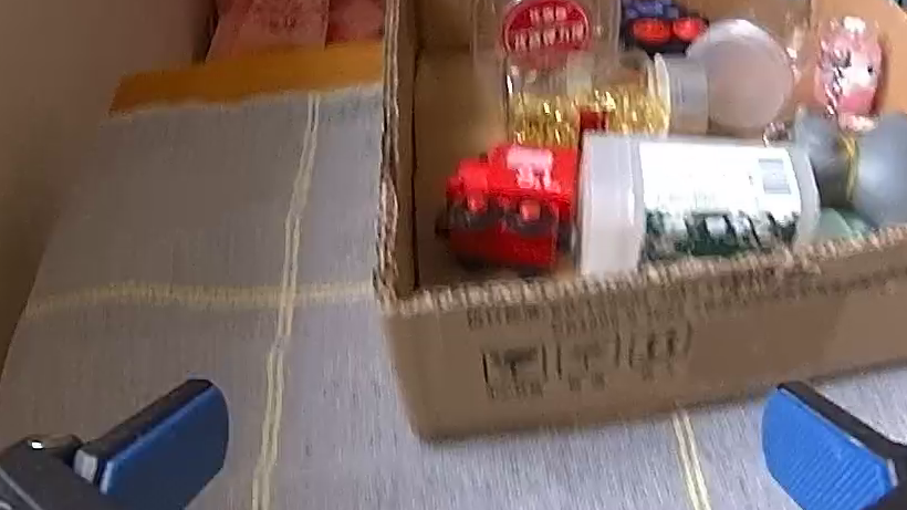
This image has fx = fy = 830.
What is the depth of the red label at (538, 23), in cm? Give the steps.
Actual size ≈ 4.2 cm
Endpoints: (502, 23), (588, 23)
Size in the image = 588 − 502 = 86 px
Distance = focal length × actual size ÷ size in the image = 830 × 4.2 ÷ 86 = 40.5 cm
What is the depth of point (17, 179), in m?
0.45
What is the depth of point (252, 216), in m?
0.38
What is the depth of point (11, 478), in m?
0.08
